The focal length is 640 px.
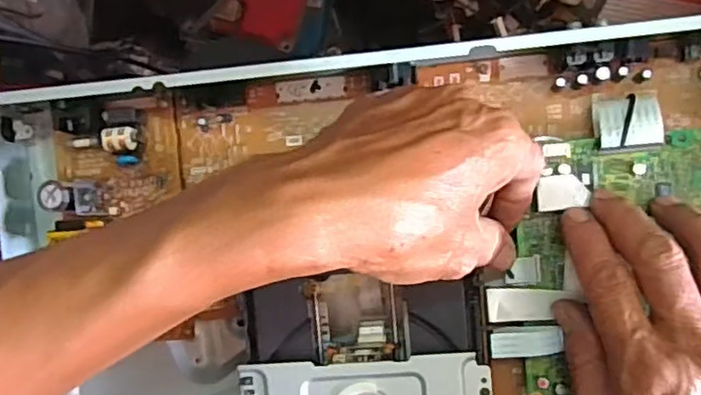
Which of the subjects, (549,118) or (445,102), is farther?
(549,118)

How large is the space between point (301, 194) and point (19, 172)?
0.815 feet

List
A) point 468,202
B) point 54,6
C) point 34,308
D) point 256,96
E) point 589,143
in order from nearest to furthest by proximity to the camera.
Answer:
point 34,308 < point 468,202 < point 589,143 < point 256,96 < point 54,6

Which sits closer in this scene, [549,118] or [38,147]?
[549,118]

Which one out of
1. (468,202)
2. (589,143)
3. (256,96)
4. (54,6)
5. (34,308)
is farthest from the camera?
(54,6)

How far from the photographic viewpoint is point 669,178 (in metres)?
0.341

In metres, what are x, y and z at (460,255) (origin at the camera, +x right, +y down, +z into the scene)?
(0.048, 0.026, 0.277)

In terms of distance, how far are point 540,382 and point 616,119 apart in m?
0.147

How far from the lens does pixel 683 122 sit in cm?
35.4

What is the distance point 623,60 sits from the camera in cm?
34.9

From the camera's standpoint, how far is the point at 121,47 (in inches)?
33.46

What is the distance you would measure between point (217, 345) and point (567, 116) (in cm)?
24.7

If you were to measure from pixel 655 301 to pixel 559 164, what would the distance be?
0.303 ft

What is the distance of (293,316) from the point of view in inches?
14.00

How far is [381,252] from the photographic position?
250mm

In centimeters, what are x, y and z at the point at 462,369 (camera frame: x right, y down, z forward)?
(6.1, 9.3, 33.6)

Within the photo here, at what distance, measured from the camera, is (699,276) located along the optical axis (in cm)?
29.2

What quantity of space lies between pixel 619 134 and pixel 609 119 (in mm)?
11

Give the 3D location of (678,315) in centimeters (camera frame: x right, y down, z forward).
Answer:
(14.8, 5.4, 28.1)

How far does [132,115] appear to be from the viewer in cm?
38.2

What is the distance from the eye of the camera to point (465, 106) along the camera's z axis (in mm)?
283

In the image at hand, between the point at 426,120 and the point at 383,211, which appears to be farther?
the point at 426,120

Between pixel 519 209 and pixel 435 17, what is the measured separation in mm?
422
